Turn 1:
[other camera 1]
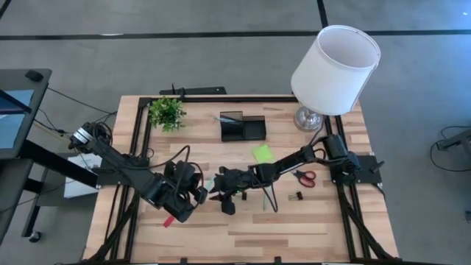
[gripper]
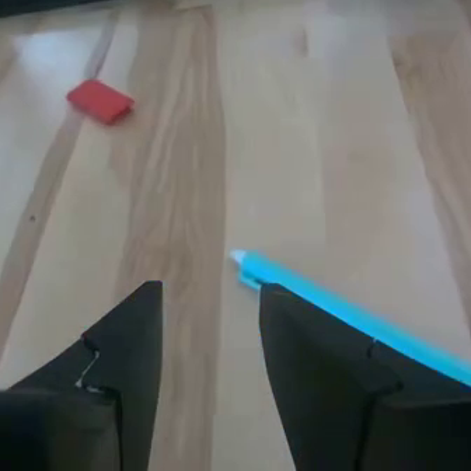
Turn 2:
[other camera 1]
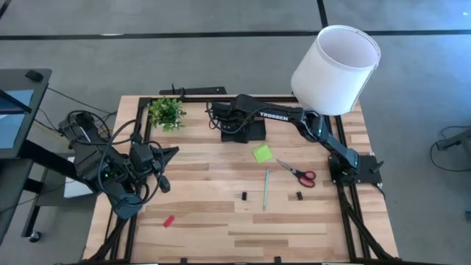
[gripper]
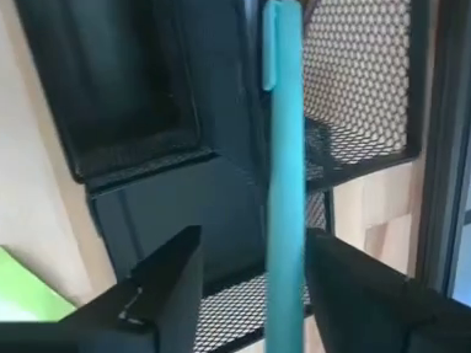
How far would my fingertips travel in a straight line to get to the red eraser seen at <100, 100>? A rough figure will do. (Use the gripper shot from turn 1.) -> I estimate 199 mm.
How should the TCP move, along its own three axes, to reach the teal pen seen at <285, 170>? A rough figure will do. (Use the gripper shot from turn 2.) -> I'd say 7 mm to the right, 21 mm up and 2 mm back.
